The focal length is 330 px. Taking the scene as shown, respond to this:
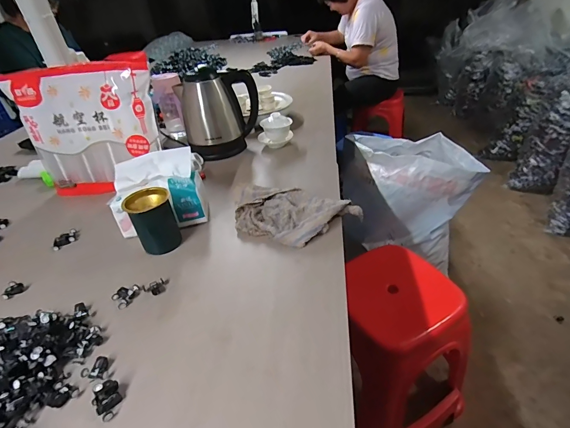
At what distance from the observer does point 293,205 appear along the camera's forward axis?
2.017 ft

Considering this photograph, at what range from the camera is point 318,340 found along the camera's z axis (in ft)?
1.37

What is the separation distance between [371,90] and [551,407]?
1.93m

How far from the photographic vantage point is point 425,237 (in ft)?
3.45

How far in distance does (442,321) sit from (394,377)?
175mm

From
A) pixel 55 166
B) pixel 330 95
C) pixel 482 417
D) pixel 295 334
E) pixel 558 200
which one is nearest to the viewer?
pixel 295 334

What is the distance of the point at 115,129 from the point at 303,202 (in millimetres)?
449

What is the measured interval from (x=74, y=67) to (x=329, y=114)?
714 millimetres

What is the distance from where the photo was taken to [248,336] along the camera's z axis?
1.438 feet

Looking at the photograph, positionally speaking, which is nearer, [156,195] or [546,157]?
[156,195]

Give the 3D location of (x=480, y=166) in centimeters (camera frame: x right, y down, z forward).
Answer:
(62.1, -15.0, 101.6)

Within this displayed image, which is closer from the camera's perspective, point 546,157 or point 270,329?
point 270,329

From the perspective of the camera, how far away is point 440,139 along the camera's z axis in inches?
45.04

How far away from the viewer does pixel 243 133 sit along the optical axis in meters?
0.95

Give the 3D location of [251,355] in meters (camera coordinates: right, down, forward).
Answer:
(-0.041, 0.179, 0.418)

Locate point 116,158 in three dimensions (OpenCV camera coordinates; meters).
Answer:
(-0.392, -0.130, 0.782)

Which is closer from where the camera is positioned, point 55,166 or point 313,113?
point 55,166

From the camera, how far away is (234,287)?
0.51m

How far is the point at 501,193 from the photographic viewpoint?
1.82 m

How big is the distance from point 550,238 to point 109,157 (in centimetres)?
186.0

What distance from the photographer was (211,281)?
0.53 m

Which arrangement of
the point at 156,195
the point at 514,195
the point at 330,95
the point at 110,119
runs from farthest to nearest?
the point at 514,195
the point at 330,95
the point at 110,119
the point at 156,195

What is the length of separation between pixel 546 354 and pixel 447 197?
2.229 feet
